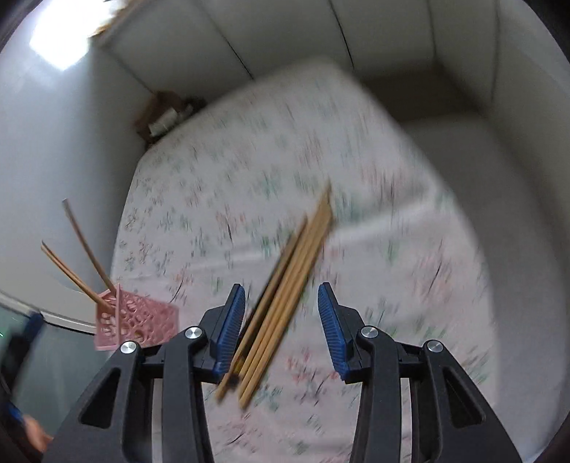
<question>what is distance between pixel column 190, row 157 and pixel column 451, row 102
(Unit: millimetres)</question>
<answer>864 mm</answer>
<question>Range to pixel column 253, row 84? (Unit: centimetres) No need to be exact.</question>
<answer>42 cm</answer>
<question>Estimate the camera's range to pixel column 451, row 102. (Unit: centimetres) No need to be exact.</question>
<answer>54 cm</answer>
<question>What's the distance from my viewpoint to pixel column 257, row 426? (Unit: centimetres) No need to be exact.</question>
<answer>17 cm</answer>
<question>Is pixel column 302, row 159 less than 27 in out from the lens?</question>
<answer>yes</answer>
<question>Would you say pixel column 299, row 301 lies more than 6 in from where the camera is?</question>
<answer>yes</answer>
